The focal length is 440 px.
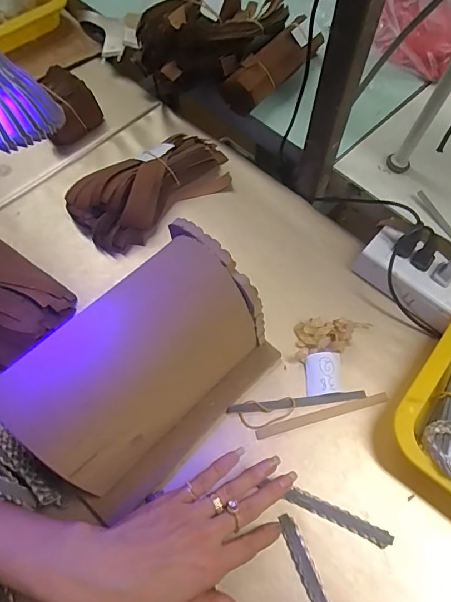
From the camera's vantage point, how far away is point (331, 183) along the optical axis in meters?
0.516

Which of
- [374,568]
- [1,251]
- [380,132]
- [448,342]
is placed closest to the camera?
[374,568]

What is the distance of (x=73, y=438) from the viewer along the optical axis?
0.321m

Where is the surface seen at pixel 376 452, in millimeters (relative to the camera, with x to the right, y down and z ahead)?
(141, 141, 395)

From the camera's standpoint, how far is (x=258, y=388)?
416 millimetres

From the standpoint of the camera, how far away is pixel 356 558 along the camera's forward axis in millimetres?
355

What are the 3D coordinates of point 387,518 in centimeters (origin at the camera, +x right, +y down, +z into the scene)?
(14.0, 18.7, 36.6)

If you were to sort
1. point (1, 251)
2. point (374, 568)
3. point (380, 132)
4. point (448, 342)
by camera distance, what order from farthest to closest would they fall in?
point (380, 132)
point (1, 251)
point (448, 342)
point (374, 568)

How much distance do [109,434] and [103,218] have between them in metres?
0.239

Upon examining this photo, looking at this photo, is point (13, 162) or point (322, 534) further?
point (13, 162)

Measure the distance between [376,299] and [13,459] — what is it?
37.6cm

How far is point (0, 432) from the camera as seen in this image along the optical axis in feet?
1.294

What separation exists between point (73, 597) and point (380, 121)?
570mm

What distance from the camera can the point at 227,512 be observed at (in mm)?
330

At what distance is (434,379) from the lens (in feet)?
1.266

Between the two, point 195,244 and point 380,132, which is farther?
point 380,132

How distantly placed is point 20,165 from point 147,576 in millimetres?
463

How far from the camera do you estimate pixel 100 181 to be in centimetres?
47.8

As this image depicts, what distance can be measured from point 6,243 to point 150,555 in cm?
34.7

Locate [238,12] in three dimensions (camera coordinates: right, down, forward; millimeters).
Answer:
(20, -382, 576)

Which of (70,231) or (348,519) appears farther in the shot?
(70,231)

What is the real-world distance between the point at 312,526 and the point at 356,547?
0.129 feet

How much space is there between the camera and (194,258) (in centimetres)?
36.0
